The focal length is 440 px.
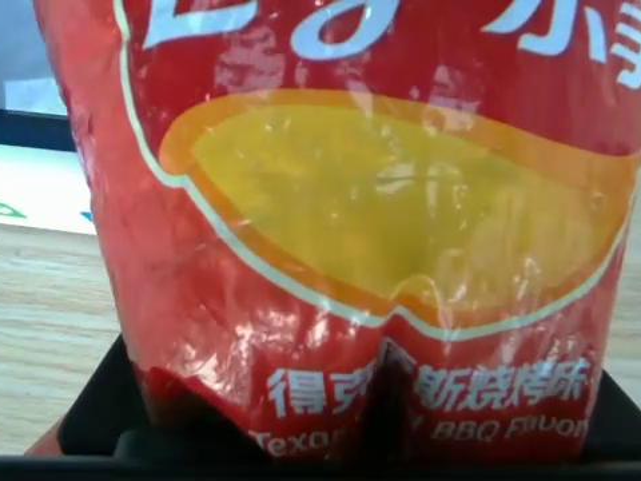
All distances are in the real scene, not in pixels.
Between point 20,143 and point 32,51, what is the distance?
0.030 metres

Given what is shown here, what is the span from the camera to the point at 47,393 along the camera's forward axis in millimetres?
165

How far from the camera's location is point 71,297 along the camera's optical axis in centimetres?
17.1

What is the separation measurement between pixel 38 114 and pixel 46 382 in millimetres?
104

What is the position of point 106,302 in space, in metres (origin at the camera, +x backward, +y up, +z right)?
(-0.172, -0.025, -0.087)

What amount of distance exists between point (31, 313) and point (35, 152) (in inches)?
3.01

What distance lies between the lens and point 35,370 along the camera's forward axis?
16.6 cm

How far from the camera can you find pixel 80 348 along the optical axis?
0.168 m

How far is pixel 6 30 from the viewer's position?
0.131 m

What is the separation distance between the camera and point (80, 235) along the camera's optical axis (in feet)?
0.574

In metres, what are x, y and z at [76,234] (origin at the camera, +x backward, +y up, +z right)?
(-0.175, 0.002, -0.101)

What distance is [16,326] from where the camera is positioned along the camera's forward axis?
0.169 m

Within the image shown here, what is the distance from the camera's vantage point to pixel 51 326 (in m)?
0.169

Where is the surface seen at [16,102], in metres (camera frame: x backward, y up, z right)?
(-0.129, 0.043, -0.094)

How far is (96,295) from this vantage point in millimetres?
172

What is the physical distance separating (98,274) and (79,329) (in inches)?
0.90
